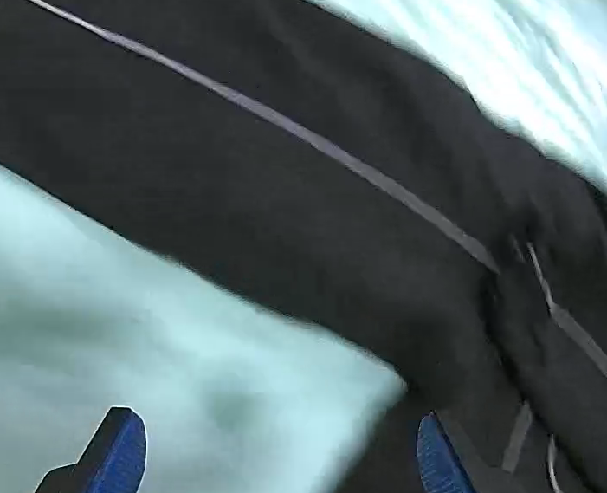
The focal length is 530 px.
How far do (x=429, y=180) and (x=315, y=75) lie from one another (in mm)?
87

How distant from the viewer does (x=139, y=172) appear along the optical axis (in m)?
0.232

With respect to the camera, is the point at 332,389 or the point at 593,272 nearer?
the point at 332,389

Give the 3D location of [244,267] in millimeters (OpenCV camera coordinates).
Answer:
(-26, 9, 239)

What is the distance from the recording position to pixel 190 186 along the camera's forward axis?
0.238 metres

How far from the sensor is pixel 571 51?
0.512 metres

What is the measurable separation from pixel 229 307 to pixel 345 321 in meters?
0.054

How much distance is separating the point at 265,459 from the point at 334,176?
5.53 inches

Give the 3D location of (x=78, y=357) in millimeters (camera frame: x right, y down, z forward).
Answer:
(-93, 45, 205)

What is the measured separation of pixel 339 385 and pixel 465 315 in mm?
78

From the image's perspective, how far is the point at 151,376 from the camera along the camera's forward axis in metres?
0.216

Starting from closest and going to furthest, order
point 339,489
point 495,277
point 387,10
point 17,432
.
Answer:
1. point 17,432
2. point 339,489
3. point 495,277
4. point 387,10

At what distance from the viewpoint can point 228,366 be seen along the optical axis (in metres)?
0.233

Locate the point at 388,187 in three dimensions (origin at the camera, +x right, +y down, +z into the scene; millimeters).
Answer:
(45, -31, 281)

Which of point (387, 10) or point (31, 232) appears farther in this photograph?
point (387, 10)

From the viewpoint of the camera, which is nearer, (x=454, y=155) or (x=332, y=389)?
(x=332, y=389)

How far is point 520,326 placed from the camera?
0.978 feet

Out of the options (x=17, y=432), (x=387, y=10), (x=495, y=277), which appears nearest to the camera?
(x=17, y=432)

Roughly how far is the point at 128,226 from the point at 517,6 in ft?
1.540

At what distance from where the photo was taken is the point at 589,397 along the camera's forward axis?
1.053 ft

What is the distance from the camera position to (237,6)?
0.283 meters

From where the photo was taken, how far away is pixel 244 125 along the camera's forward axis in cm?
25.7

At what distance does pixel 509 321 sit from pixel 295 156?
0.153 m
